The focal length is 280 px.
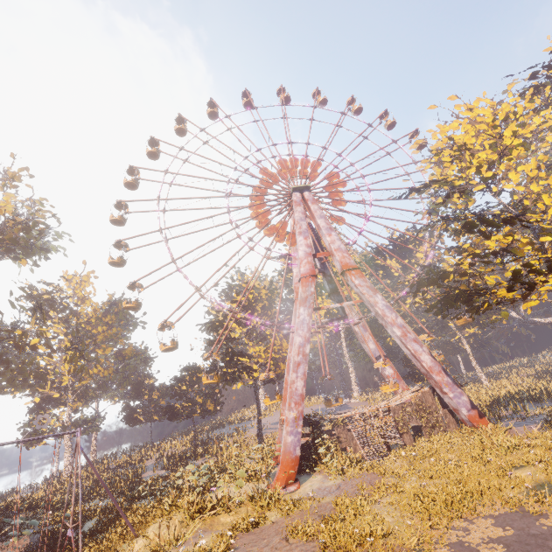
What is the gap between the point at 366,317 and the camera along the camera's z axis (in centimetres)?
2748

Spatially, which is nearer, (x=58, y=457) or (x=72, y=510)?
(x=72, y=510)

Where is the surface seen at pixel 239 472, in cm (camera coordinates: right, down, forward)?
(-204, 1100, 1559)

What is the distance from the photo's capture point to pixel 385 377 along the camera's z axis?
98.0 feet

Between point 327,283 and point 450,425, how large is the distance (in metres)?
17.1

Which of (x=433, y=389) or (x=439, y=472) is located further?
(x=433, y=389)

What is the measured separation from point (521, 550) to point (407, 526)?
11.1ft

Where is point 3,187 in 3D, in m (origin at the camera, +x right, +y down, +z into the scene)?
(-31.76, -10.28, 32.71)

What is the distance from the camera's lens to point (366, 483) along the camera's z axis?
1632cm

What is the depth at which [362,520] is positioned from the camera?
439 inches

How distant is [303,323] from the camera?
2393 cm

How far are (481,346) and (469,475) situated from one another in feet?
224

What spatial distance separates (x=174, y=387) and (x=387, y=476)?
33.6m

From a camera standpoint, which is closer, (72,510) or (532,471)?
(532,471)

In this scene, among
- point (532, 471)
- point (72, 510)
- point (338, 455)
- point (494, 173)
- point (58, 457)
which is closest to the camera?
point (532, 471)

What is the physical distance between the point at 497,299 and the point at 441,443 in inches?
463

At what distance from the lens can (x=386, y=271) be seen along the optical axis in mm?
49244

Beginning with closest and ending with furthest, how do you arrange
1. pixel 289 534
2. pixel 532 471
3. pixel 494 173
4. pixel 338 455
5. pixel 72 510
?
pixel 289 534, pixel 532 471, pixel 72 510, pixel 494 173, pixel 338 455

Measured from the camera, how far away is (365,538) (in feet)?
30.9

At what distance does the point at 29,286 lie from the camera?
47.1 metres

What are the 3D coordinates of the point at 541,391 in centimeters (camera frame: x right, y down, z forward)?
(2785, 1213, 2927)

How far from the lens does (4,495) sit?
3728 cm

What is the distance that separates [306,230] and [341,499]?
73.2 feet
